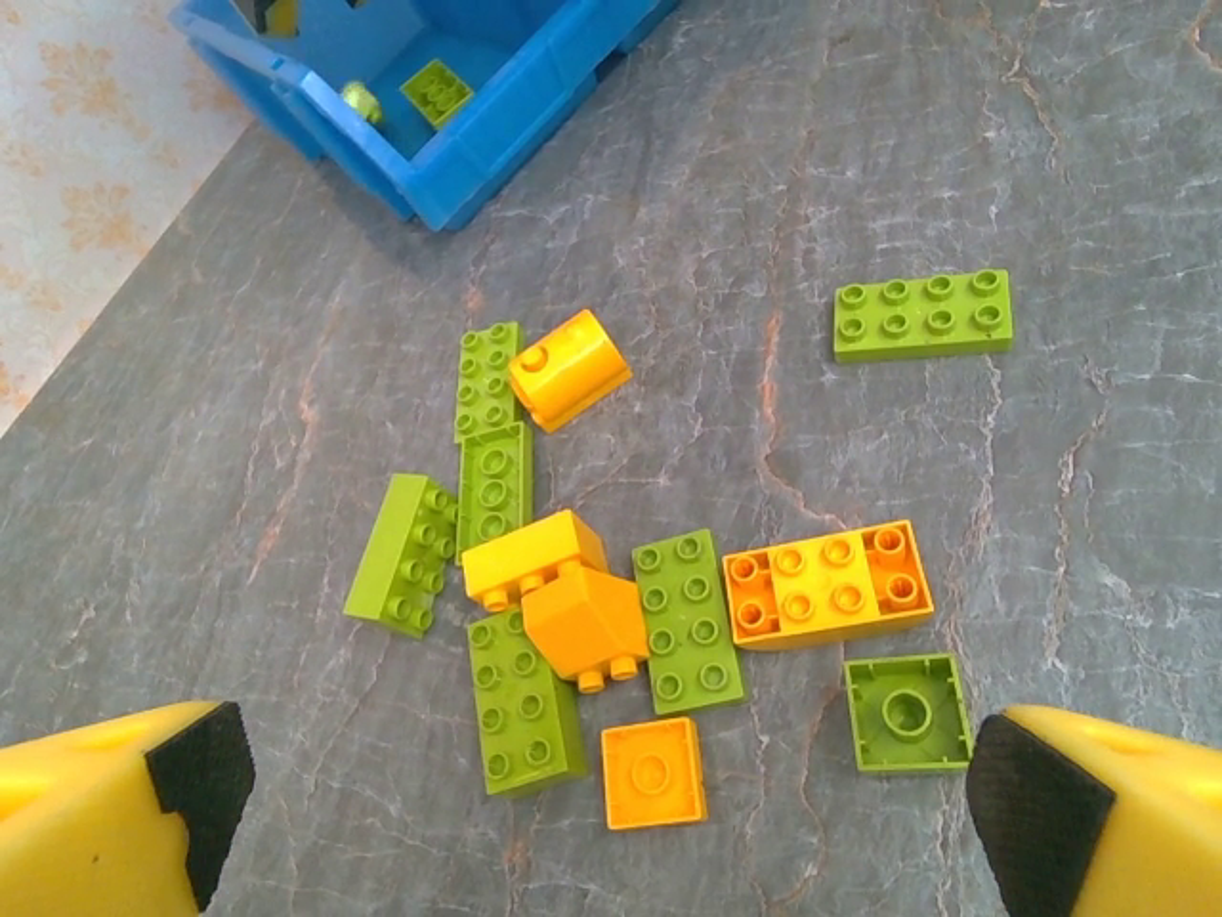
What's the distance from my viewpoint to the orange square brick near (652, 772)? 24.8 cm
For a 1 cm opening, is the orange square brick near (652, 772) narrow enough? no
